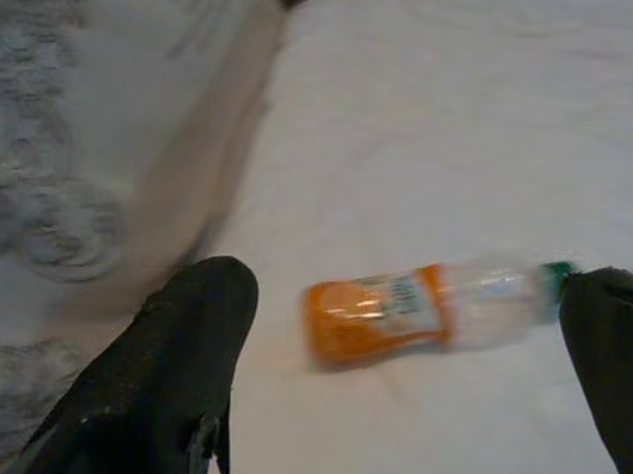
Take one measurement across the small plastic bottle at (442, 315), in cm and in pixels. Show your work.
Real size ≈ 6.3 cm
Endpoints: (435, 263), (447, 350)
Apparent size = √((447 - 435)² + (350 - 263)²) = 88 px
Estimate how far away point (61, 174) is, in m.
0.344
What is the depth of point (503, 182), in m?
0.477
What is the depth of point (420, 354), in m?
0.344
